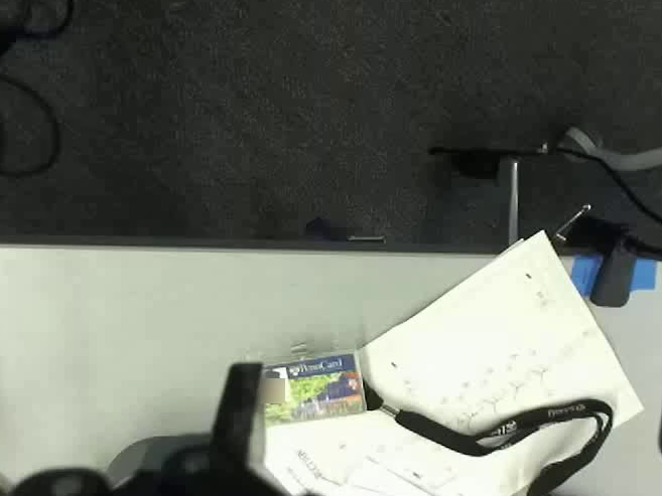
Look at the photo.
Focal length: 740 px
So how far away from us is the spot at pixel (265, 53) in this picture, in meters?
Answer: 1.247m
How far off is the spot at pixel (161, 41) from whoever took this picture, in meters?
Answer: 1.221m
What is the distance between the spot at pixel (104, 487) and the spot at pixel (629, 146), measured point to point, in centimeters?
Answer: 141.3cm
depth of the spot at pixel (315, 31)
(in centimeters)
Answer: 124.8cm
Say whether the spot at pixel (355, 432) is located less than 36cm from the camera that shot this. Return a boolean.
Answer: false
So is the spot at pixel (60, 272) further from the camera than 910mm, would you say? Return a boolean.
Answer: false
